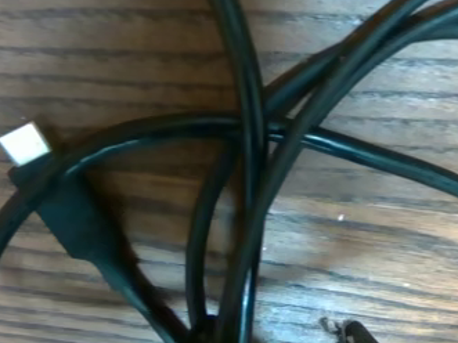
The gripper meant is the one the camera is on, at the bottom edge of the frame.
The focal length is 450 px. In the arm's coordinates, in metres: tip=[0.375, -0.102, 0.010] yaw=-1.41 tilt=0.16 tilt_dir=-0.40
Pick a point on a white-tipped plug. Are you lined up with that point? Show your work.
White-tipped plug: at (25, 145)
Spot straight below the gripper: (276, 294)
Error right in the image ≈ -0.050 m
Error up in the image ≈ 0.040 m
Image right, in the arm's axes = (cos(yaw), sin(yaw)) = (cos(-1.41), sin(-1.41)) = (0.160, -0.987)
Image up, in the arm's axes = (-sin(yaw), cos(yaw)) = (0.987, 0.160)
Move = error right * image right + error up * image up = -0.050 * (0.160, -0.987) + 0.040 * (0.987, 0.160) = (0.031, 0.056) m
Goal = tip + move = (0.375, -0.102) + (0.031, 0.056) = (0.406, -0.046) m
Length of the move = sqrt(0.031^2 + 0.056^2) = 0.064 m
Lined up (within 0.02 m)? 0.064 >= 0.02, so no
